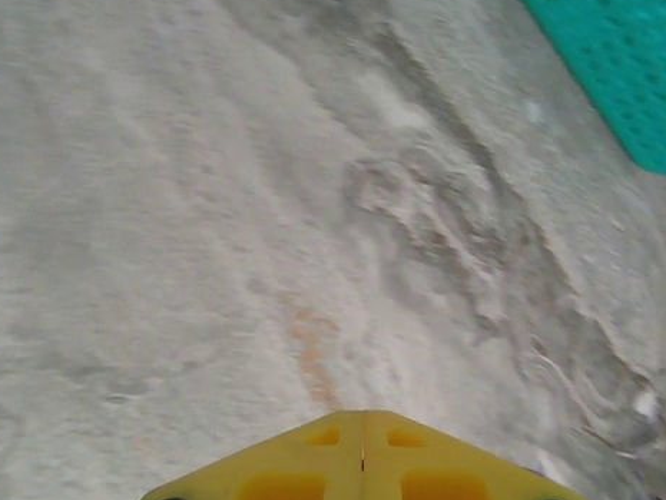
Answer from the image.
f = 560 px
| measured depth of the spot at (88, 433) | 18.2 cm. |
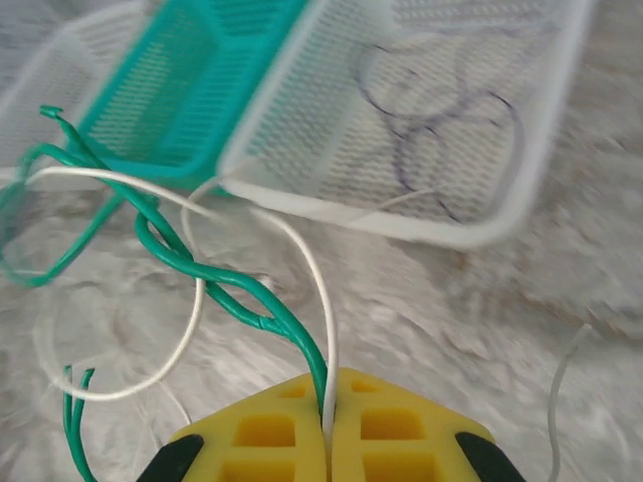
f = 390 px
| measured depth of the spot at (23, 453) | 43.8 cm. |
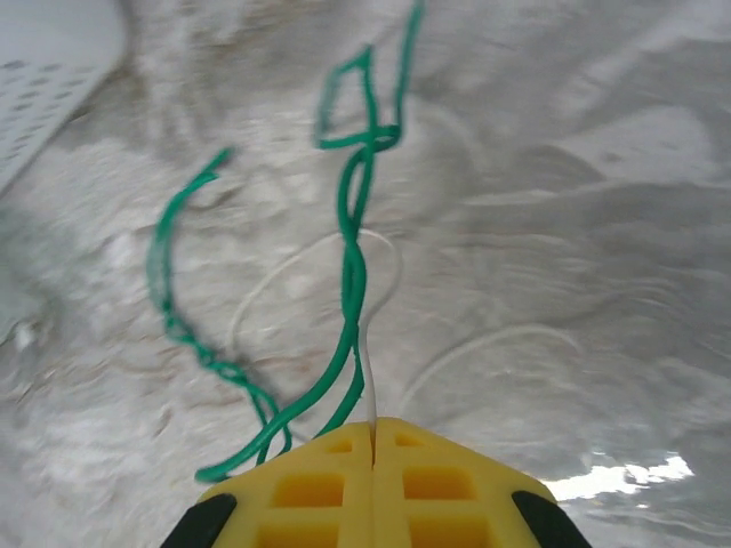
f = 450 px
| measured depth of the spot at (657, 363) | 11.8 cm. |
